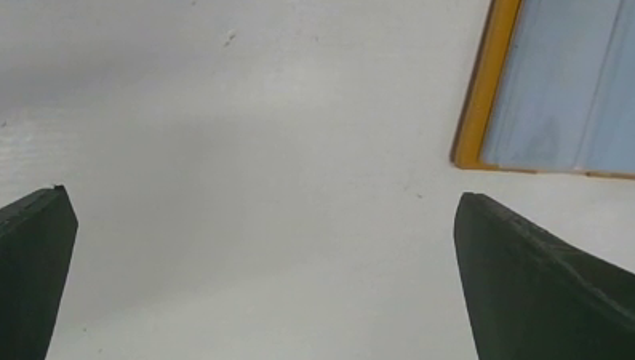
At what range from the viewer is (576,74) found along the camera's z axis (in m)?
0.331

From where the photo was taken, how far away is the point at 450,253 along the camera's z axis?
0.342 metres

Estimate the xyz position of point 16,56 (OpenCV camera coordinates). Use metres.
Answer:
(-0.090, -0.037, 0.202)

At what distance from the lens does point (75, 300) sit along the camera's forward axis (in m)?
0.241

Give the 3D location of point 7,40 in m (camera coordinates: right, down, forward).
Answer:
(-0.092, -0.041, 0.199)

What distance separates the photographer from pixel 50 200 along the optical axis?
135 mm

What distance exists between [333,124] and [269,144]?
29mm

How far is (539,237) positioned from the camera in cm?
11.5

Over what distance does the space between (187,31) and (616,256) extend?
31.4 centimetres

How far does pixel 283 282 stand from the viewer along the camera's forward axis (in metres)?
0.290

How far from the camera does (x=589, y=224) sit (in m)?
0.401

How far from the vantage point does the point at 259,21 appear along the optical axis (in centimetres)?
24.2

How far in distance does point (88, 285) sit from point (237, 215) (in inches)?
2.34

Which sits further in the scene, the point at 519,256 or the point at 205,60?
the point at 205,60

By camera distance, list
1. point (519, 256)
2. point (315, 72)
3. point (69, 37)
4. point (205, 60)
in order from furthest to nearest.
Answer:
point (315, 72)
point (205, 60)
point (69, 37)
point (519, 256)

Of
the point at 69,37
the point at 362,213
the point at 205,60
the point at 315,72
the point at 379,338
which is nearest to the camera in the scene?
the point at 69,37

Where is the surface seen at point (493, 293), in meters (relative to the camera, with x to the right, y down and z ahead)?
(0.031, 0.020, 0.124)

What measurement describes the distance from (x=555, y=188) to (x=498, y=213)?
26.2cm

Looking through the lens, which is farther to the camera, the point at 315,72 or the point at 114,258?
the point at 315,72

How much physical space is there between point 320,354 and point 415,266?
0.196ft

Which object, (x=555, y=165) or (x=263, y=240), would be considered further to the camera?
(x=555, y=165)

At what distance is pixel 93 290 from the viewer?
0.243 metres
